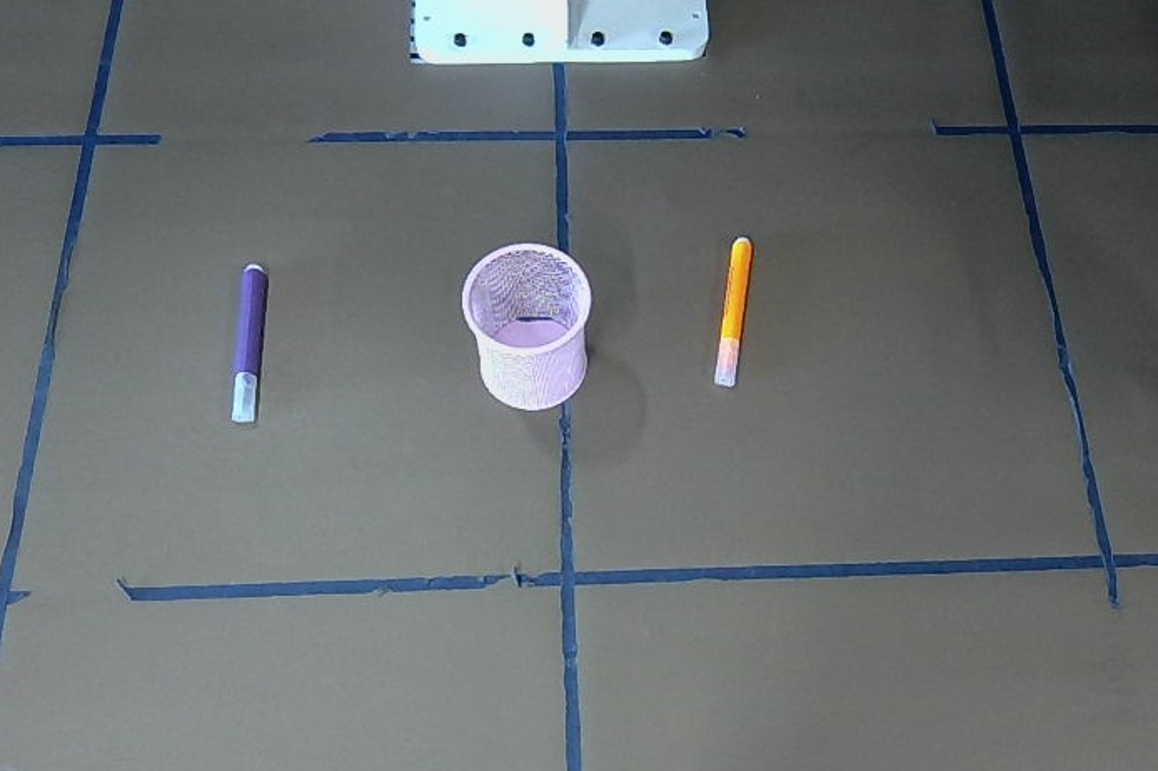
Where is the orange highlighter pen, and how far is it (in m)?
(740, 259), 0.945 m
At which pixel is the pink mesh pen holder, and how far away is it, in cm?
(526, 304), 91.1 cm
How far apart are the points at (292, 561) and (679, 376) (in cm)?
32.2
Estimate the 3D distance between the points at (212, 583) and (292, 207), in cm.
32.5
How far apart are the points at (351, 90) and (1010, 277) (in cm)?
59.1
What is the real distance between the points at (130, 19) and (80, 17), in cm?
4.6
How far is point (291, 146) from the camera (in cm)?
97.8
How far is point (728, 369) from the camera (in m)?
0.912
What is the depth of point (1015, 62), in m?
1.056
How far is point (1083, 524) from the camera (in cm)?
87.6
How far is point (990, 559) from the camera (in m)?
0.852
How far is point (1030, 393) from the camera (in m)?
0.917
